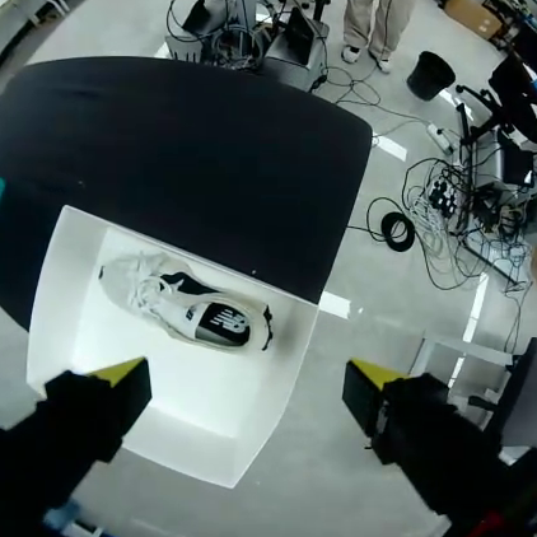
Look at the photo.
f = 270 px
Which side of the image, left or right, is farther from the shoe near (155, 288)?
right

If you covered the left half of this photo with your hand, would most of the shoe still be visible?
no

